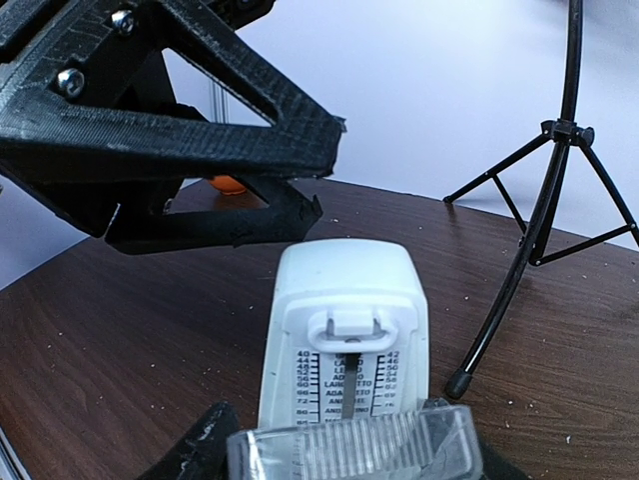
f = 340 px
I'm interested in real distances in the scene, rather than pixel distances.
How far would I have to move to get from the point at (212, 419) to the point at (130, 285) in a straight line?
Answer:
385 millimetres
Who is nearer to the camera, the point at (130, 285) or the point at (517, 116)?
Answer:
the point at (130, 285)
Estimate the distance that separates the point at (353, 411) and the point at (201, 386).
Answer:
229 millimetres
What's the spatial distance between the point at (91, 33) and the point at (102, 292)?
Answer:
405 millimetres
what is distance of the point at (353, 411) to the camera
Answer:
89 millimetres
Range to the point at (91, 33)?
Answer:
59 millimetres
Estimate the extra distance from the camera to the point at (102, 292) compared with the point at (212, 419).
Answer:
296 millimetres
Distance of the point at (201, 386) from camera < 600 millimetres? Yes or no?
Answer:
yes
